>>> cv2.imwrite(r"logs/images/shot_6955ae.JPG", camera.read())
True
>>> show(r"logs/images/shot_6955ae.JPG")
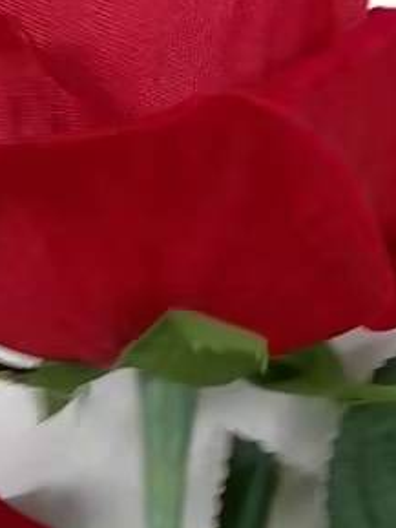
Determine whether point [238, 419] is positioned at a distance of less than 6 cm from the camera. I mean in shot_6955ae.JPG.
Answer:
no
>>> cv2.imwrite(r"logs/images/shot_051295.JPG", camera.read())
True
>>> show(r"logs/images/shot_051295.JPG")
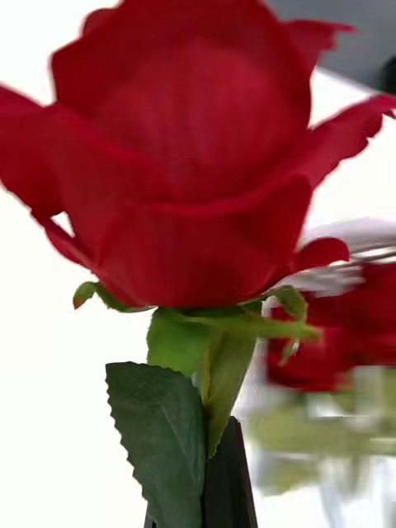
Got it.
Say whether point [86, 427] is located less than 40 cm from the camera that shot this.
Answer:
yes
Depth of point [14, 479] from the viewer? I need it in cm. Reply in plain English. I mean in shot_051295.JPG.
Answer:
In camera coordinates, point [14, 479] has a depth of 20.3 cm.
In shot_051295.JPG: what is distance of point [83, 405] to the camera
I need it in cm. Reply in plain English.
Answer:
From the lens, point [83, 405] is about 22.2 cm away.
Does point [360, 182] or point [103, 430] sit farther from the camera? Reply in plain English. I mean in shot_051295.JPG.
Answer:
Seen from the camera, of point [360, 182] and point [103, 430] the further one is point [360, 182].
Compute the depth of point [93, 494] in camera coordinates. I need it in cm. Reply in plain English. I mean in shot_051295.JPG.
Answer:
The distance from the camera to point [93, 494] is 21.9 cm.
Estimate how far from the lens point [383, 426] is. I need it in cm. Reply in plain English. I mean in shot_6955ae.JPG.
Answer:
Point [383, 426] has a depth from the camera of 11.5 cm.
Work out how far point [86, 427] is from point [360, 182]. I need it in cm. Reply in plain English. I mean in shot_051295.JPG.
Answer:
The 3D distance between point [86, 427] and point [360, 182] comes to 34.5 cm.
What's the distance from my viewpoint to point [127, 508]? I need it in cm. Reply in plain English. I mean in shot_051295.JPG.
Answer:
The distance between the lens and point [127, 508] is 22.6 cm.
